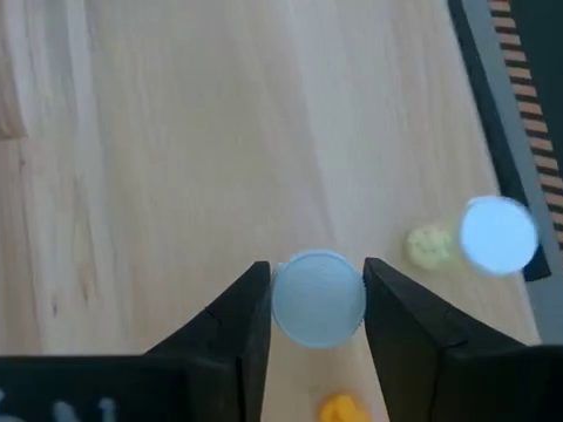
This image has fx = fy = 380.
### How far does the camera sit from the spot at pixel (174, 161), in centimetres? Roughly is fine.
Around 19 centimetres

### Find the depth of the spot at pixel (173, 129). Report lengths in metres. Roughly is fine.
Around 0.19 metres

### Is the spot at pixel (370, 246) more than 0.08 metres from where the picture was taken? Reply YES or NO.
YES

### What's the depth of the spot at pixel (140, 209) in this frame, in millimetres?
Around 186 millimetres

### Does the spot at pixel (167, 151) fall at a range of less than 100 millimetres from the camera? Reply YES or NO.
NO

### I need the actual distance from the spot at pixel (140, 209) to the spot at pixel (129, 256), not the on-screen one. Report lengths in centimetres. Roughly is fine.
Around 2 centimetres

